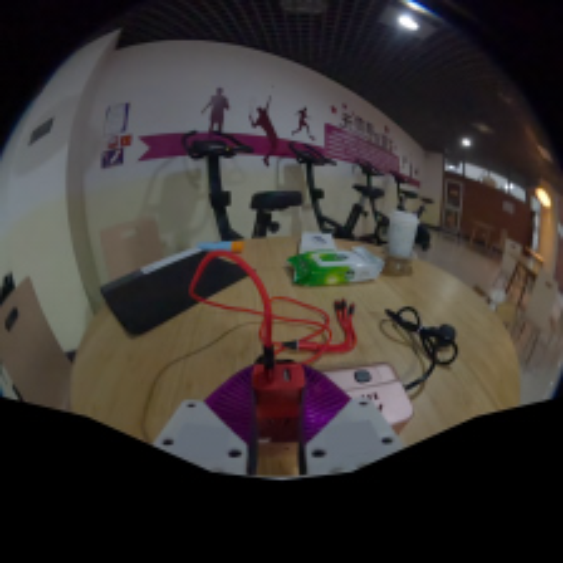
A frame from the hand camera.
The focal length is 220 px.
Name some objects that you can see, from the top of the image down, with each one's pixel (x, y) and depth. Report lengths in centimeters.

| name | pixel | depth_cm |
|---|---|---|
| exercise bike | [305, 154] | 191.6 |
| exercise bike | [265, 204] | 101.8 |
| exercise bike | [380, 222] | 289.0 |
| plastic cup | [403, 227] | 49.0 |
| exercise bike | [423, 240] | 357.6 |
| white box | [312, 242] | 64.5 |
| wooden chair | [129, 247] | 100.4 |
| green wet wipes package | [310, 267] | 45.9 |
| black laptop | [144, 300] | 36.5 |
| black power cord | [433, 340] | 26.8 |
| red charging cable | [320, 343] | 28.1 |
| pink power strip | [383, 385] | 18.1 |

